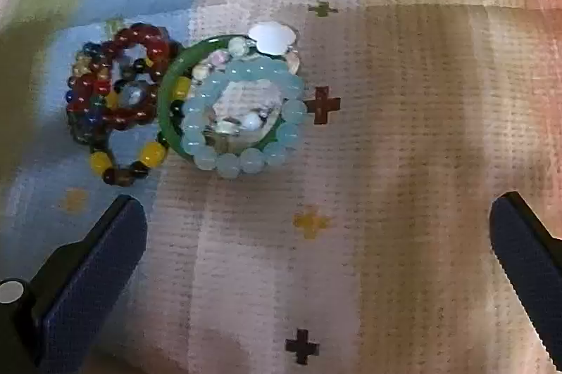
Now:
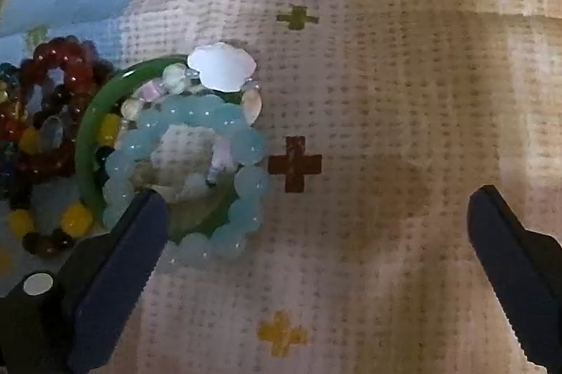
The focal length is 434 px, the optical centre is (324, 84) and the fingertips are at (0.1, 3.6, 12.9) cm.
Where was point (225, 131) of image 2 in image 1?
[275, 78]
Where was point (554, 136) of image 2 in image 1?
[504, 84]
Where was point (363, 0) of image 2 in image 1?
out of view
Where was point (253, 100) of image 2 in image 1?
[294, 60]
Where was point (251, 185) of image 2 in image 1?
[294, 111]
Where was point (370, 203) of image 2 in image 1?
[374, 126]
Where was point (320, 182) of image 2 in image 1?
[339, 115]
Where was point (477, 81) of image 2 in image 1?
[447, 48]
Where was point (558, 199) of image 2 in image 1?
[508, 127]
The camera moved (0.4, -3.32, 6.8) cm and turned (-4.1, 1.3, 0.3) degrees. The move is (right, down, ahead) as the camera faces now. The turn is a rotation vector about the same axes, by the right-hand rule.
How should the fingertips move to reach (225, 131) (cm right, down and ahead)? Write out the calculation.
Match in image 1: (275, 78)
Lens distortion: small
Corrected for the turn = (275, 78) rotated by (4.1, -1.3, -0.3) degrees = (265, 47)
Disparity in y = 47 - 131 = -84 px
Pixels from centre = 47 - 84 = -37 px
Depth = (focal length × move down - pixels from centre × move ahead) / disparity = (434 × (-3.32) - (-37) × 6.8) / (-84) = (-1440.88 - (-251.6)) / (-84) = -1189.28 / (-84) = 14.2 cm
Right of the camera = (x - centre x) × depth / focal length = (225 - 324) × 14.2 / 434 = -3.2 cm
Down from the camera = (y - centre y) × depth / focal length = (131 - 84) × 14.2 / 434 = 1.5 cm
From the fingertips = (right, down, depth) - fingertips = (-3.2, 1.5, 14.2) - (0.1, 3.6, 12.9) = (-3.3, -2.1, 1.3) cm
Between the fingers? no
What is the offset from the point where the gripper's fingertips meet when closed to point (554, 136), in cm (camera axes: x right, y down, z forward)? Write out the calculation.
Match in image 1: (504, 84)
Lens distortion: large, but it mostly cancels out here
Corrected for the turn = (504, 84) rotated by (4.1, -1.3, -0.3) degrees = (493, 52)
Disparity in y = 52 - 136 = -84 px
Pixels from centre = 52 - 84 = -32 px
Depth = (focal length × move down - pixels from centre × move ahead) / disparity = (434 × (-3.32) - (-32) × 6.8) / (-84) = (-1440.88 - (-217.6)) / (-84) = -1223.28 / (-84) = 14.6 cm
Right of the camera ≈ 8.7 cm
Down from the camera ≈ 2.0 cm
From the fingertips = (right, down, depth) - fingertips = (8.7, 2.0, 14.6) - (0.1, 3.6, 12.9) = (8.6, -1.6, 1.7) cm
Between the fingers? no
